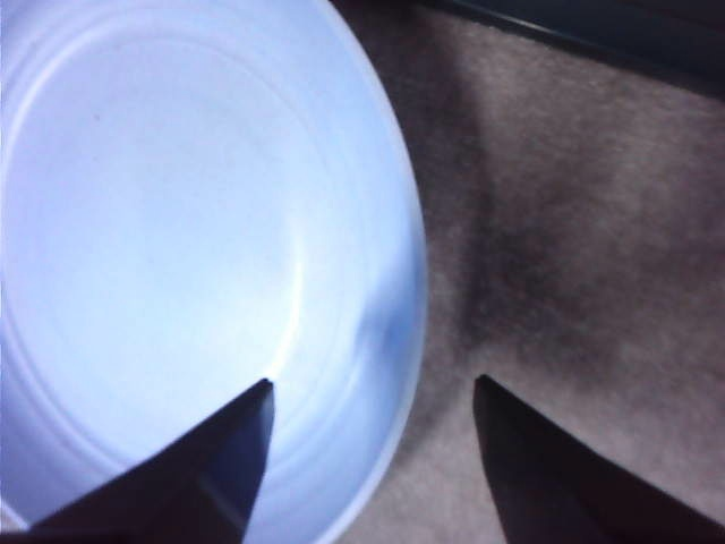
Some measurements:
What depth would a depth sensor at the camera report for the spot at (343,102)? Give it in mm. Digits only.

127

Tell me how far into the scene the plate @ (170,227) sits, measured from the camera. Give it in mm. Digits only.

161

Find the distance between the spot at (61,25) and the camera. Give it in mm. Digits only.

163

How far is the spot at (100,142) from where the picture was taken? Give it in mm. Digits only.

166

What's the z-distance of the spot at (372,353) from the camera? Give it in mm. Digits only.

135

Estimate the distance from the camera to the spot at (39,48). Give it in mm. Digits only.

166

